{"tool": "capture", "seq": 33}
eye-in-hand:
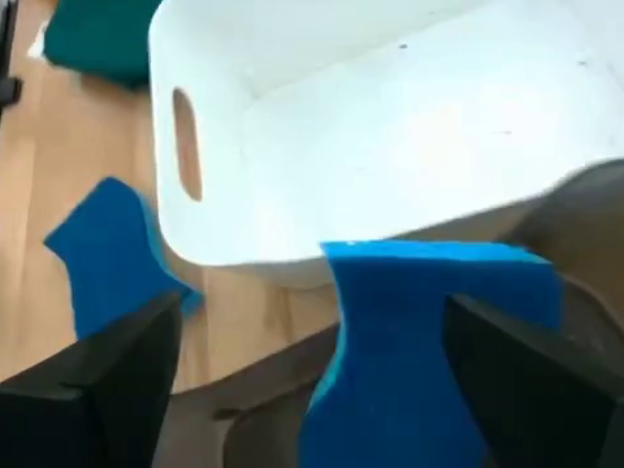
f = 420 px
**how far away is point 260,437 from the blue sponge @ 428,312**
Around 11.6 cm.

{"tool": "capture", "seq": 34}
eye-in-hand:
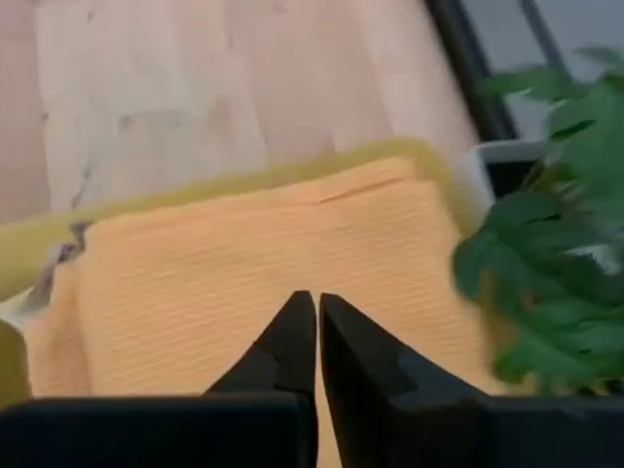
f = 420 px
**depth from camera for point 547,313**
It's about 17.8 cm away.

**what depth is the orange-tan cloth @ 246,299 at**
The camera is 17.4 cm from the orange-tan cloth @ 246,299.

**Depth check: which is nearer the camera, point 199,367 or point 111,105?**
point 199,367

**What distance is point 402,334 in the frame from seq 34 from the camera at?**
The depth is 18.2 cm.

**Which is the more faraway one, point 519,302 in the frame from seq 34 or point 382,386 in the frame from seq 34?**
Probably point 519,302 in the frame from seq 34.

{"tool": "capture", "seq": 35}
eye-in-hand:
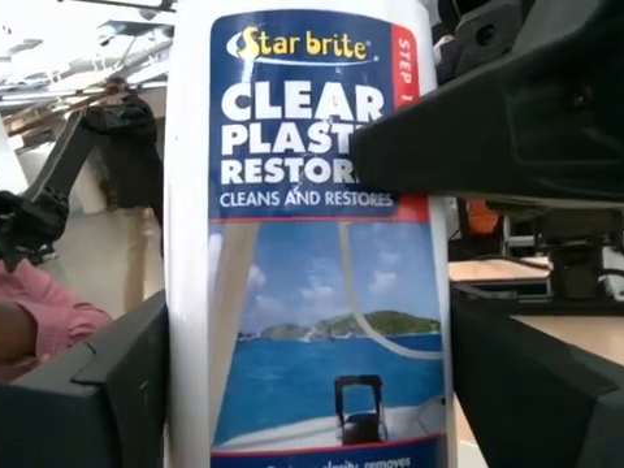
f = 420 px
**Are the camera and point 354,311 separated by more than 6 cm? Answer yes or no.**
Yes.

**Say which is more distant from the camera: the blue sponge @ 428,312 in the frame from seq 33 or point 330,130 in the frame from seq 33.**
Point 330,130 in the frame from seq 33, I'd say.

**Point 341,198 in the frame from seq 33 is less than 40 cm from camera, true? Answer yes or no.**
Yes.

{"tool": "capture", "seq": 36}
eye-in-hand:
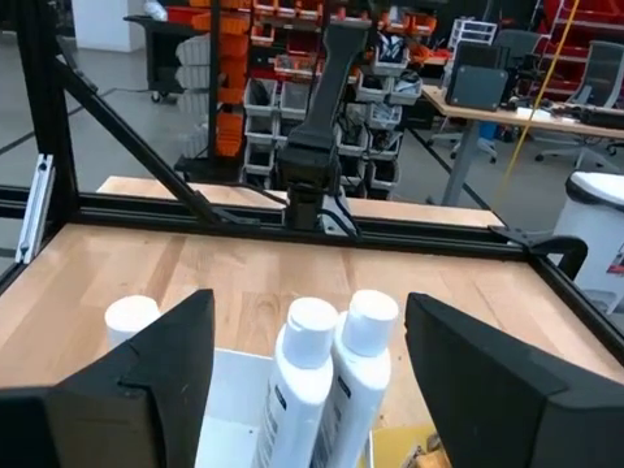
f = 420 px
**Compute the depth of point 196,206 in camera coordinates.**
Looks like 61.2 cm.

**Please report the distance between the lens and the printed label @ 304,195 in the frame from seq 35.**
It's about 9.3 cm away.

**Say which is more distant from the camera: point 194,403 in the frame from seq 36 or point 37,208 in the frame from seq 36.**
Point 37,208 in the frame from seq 36 is further.

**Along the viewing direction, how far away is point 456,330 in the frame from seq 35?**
I'd say 9.7 cm.

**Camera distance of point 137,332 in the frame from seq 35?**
Its depth is about 7.6 cm.

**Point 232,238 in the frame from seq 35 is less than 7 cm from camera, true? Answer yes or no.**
No.

